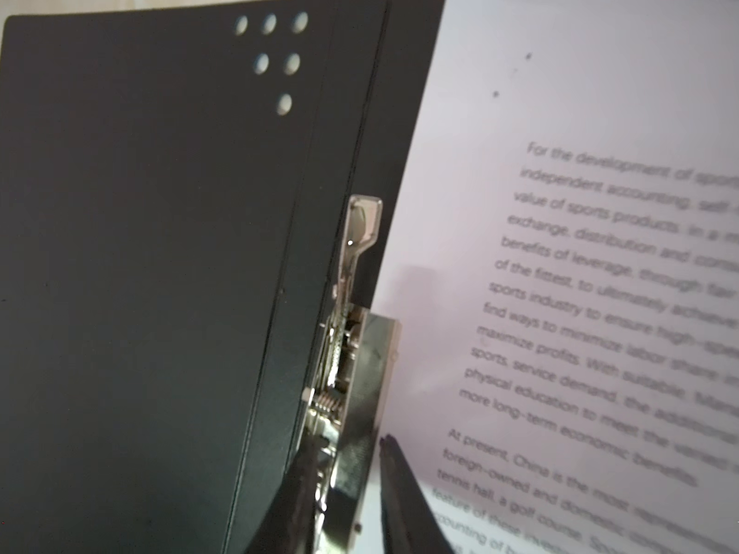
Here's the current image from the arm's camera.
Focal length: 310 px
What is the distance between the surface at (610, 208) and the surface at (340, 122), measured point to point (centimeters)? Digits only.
8.8
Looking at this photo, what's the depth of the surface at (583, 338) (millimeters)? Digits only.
93
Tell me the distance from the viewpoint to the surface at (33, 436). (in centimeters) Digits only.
16.1
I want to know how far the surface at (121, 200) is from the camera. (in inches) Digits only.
5.7
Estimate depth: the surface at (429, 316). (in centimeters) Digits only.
10.4
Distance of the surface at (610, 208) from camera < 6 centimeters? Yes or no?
No
